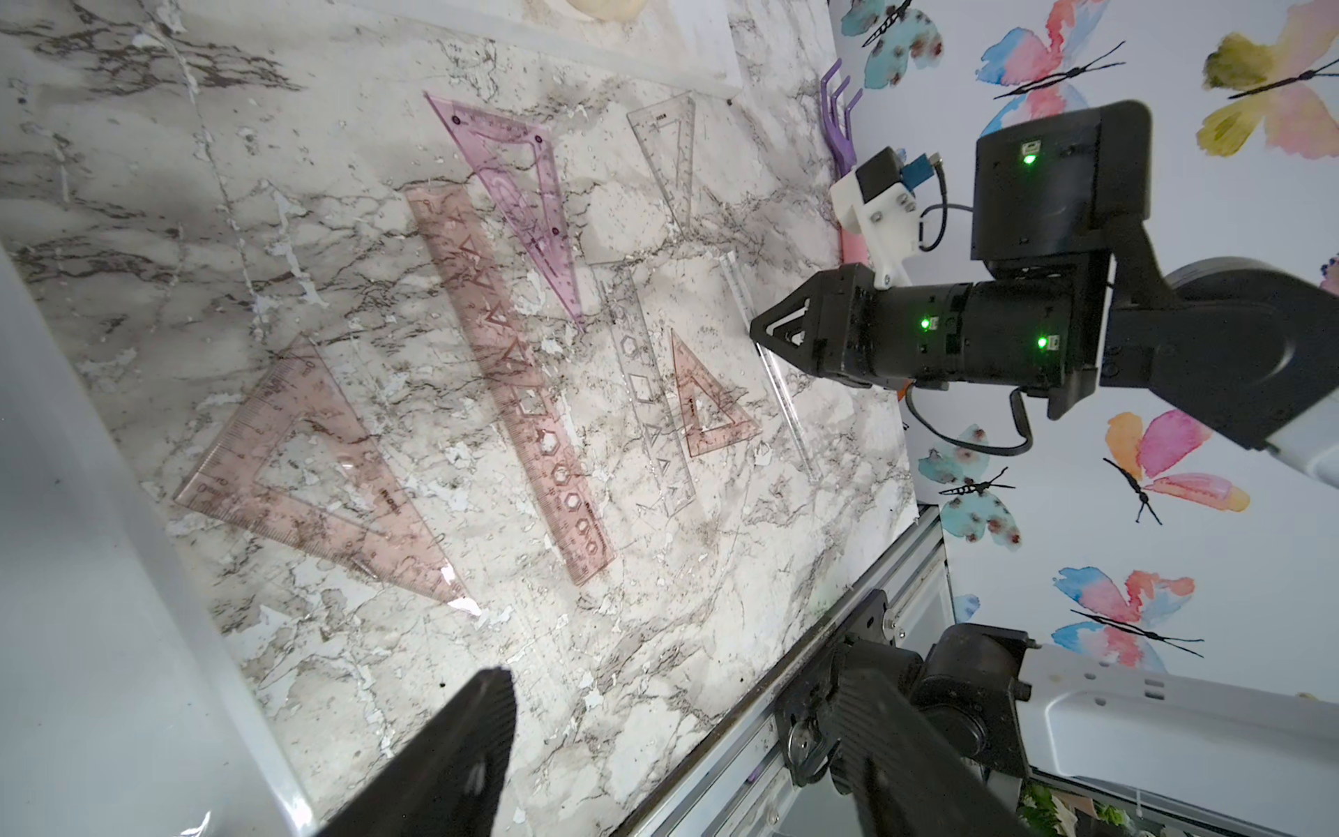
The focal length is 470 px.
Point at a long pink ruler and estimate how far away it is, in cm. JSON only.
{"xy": [443, 210], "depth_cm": 23.5}
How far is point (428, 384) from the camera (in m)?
0.224
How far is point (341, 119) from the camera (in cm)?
20.9
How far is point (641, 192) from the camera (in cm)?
32.7
